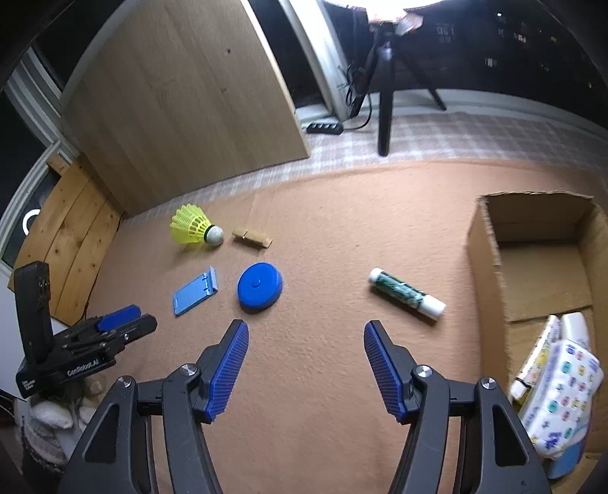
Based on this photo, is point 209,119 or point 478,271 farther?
point 209,119

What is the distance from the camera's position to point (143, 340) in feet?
0.942

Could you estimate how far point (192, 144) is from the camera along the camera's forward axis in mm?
346

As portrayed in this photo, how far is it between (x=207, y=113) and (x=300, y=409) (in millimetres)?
414

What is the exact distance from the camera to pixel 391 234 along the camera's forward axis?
22.6 cm

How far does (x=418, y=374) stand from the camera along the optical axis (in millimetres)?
71

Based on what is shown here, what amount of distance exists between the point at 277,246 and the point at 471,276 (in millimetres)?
210

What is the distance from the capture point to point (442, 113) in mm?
297

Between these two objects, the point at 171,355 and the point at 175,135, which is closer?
the point at 171,355

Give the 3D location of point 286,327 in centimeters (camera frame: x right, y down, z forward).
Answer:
(-1.8, 6.1, 21.9)

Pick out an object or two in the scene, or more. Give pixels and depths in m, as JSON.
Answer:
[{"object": "cardboard box", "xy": [490, 258], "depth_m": 0.125}]

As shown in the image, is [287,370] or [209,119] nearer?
[287,370]

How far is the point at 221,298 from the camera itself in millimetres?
266

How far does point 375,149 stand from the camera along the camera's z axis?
0.300 m

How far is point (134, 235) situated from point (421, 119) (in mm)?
665

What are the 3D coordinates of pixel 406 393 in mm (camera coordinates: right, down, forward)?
(34, 44, 65)

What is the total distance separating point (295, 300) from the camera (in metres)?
0.231

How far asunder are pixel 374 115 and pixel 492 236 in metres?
0.330
